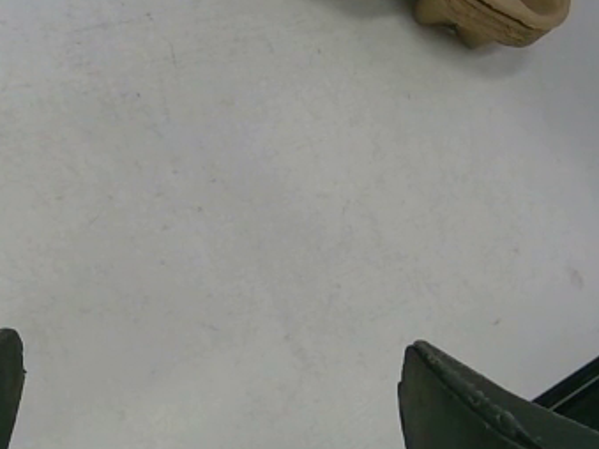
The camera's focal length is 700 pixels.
> Find which of the surface at (115, 223) and the surface at (569, 439) lies farther from the camera. Reply in plain English.
Between the surface at (115, 223) and the surface at (569, 439), the one lying at greater depth is the surface at (115, 223).
> From this vantage point, how far off is the surface at (435, 126), in cm? Reply in plain English.
Relative to the camera, the surface at (435, 126) sits at a depth of 50.0 cm.
> Please report the distance between the lens and the surface at (269, 312). (in cm) Reply in plain English.
The image puts the surface at (269, 312) at a depth of 39.8 cm.
> Give the depth of the surface at (440, 80) relative to the camera. (in cm) Reply in plain English.
The z-distance from the camera to the surface at (440, 80) is 51.6 cm.
> How far is it from the surface at (310, 235) over to the surface at (184, 165), in cm? Reply in plain English.
In the real scene, the surface at (310, 235) and the surface at (184, 165) are separated by 8.7 cm, point to point.
> How far does the surface at (310, 235) lie from the point of view of this shot, in cm? Reply in plain English.
The surface at (310, 235) lies at roughly 42.6 cm from the camera.
> How far into the scene is the surface at (184, 165), counting from the camera, in cm? Reply in plain English.
Seen from the camera, the surface at (184, 165) lies at a depth of 40.0 cm.
